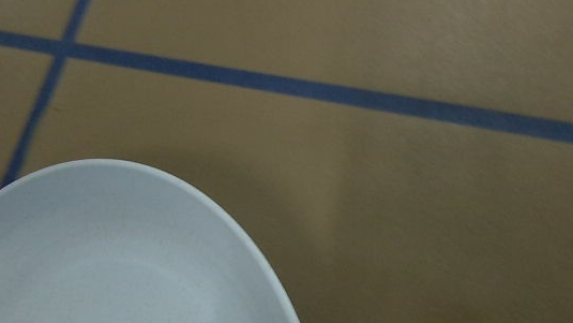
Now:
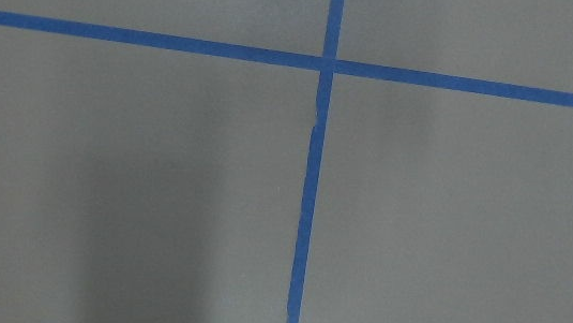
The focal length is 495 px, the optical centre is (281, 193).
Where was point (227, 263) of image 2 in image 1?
out of view
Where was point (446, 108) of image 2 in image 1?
out of view
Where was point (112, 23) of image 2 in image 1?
[495, 106]
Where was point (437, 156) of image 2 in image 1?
out of view
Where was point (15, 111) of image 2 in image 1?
[340, 220]
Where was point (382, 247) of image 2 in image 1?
out of view
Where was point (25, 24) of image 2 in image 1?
[366, 103]
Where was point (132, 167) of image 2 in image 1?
out of view
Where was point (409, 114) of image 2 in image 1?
out of view
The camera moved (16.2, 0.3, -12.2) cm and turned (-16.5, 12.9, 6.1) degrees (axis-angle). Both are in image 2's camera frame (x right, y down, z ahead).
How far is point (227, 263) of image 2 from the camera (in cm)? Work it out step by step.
Same point in image 1: out of view, so can't triangulate
Depth by eye: about 35.9 cm
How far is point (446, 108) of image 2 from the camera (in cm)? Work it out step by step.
Same point in image 1: out of view, so can't triangulate
Depth by eye: about 36.3 cm
